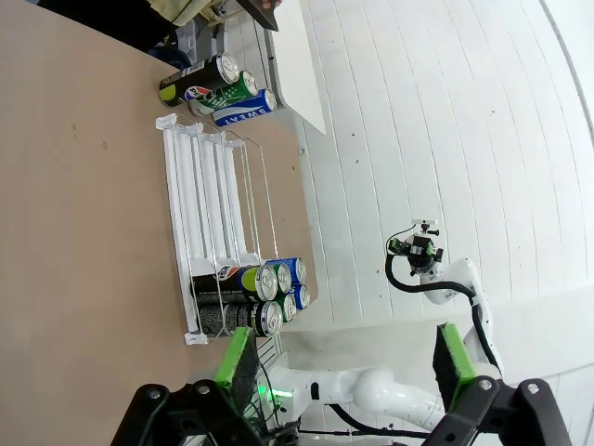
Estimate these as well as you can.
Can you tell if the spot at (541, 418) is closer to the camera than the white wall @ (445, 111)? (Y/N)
Y

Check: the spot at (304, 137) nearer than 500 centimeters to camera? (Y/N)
Y

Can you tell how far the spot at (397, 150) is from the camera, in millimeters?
approximately 1887 millimeters

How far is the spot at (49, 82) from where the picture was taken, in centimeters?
approximately 31 centimeters

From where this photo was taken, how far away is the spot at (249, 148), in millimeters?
approximately 815 millimeters

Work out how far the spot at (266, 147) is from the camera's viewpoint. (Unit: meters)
approximately 0.91 meters

